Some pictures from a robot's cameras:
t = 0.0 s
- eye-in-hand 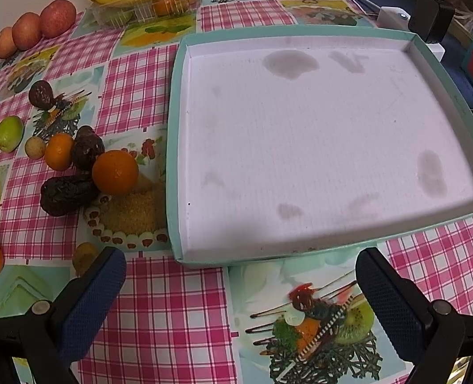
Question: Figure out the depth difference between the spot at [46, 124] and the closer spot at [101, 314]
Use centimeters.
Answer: Estimated 18.4 cm.

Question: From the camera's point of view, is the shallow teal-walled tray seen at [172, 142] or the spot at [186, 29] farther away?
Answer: I'd go with the spot at [186, 29].

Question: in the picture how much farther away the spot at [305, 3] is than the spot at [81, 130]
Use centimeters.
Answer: 11.5 cm, approximately.

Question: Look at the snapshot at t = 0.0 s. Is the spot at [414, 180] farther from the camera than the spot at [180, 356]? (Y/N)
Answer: Y.

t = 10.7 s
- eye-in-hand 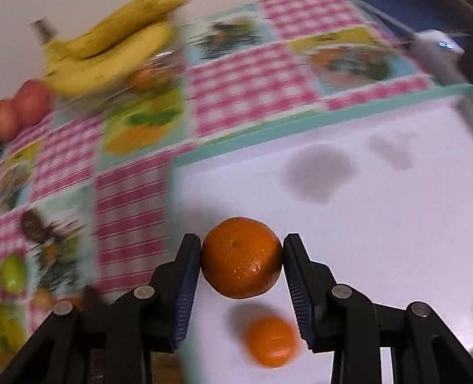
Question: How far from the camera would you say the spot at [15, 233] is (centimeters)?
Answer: It's roughly 27.3 cm from the lens.

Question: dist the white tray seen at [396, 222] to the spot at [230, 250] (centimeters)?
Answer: That's roughly 13.7 cm.

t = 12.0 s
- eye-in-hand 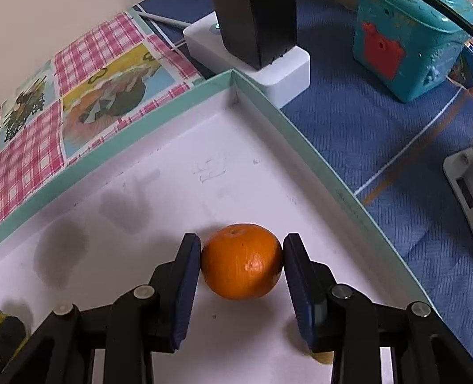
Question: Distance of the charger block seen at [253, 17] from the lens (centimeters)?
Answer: Close to 12.9 cm.

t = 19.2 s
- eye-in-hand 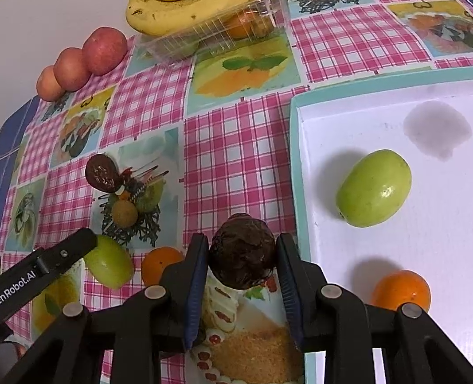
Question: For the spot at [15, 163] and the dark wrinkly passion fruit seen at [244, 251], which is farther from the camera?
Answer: The spot at [15, 163] is further away.

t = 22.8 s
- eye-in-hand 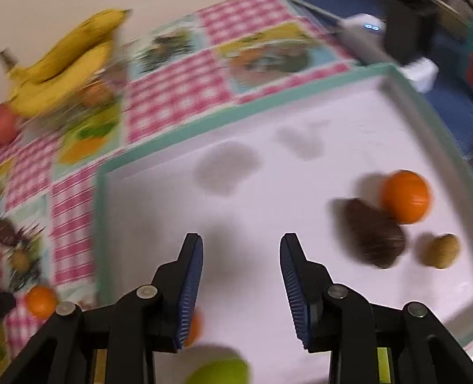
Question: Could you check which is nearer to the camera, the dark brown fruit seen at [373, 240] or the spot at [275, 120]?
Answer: The dark brown fruit seen at [373, 240], it seems.

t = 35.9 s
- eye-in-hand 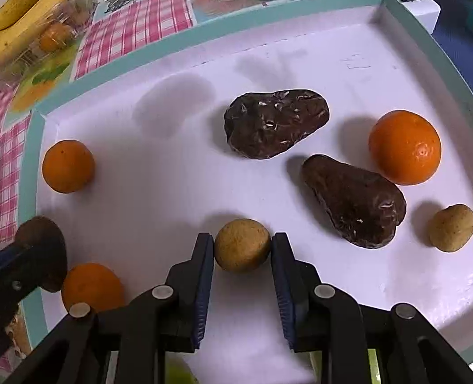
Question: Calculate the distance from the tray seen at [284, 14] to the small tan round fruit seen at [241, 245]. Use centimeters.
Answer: Just about 14.9 cm.

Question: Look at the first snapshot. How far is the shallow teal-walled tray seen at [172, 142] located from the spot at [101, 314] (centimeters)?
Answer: Straight line: 14.5 cm.

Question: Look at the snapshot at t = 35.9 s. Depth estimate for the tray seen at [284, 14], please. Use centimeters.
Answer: Maybe 15.2 cm.

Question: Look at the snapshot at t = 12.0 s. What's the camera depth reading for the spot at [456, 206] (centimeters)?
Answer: About 13.4 cm from the camera.

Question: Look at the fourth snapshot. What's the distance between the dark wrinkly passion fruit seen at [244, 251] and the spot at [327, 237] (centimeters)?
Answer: Roughly 8.0 cm.

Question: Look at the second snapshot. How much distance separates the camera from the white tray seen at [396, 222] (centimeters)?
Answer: About 17.8 cm from the camera.

